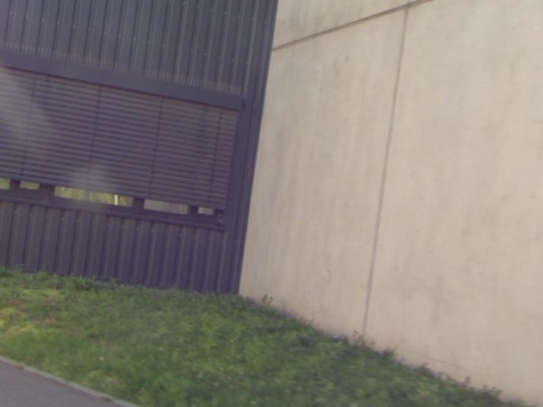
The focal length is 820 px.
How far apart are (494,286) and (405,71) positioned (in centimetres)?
256

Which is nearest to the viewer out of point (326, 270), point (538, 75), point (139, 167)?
point (538, 75)

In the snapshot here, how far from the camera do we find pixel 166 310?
9.00 m

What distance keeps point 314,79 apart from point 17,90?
3.78 meters

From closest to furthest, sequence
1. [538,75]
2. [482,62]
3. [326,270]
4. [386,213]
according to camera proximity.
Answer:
[538,75]
[482,62]
[386,213]
[326,270]

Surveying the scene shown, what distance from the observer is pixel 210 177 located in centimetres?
1146

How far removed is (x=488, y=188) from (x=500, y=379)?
1525 mm

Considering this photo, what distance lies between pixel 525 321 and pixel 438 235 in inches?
52.8

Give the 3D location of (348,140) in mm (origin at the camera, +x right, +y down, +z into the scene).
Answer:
(850, -687, 9436)

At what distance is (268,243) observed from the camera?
11.1 meters

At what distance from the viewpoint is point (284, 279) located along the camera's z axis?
1047 cm

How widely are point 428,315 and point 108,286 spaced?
4.18 metres

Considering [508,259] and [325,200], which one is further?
[325,200]

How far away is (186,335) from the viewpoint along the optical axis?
7623 mm

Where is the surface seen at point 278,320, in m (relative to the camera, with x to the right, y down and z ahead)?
(0.07, 1.33, 9.82)

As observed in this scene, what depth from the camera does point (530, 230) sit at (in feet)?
22.0

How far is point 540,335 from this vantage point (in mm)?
6427

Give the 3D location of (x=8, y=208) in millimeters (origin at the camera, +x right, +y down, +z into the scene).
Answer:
(-3410, 63, 10383)

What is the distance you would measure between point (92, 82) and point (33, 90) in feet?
2.51

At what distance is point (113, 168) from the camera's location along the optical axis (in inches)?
427

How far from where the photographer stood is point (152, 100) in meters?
11.0

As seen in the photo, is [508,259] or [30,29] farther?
[30,29]
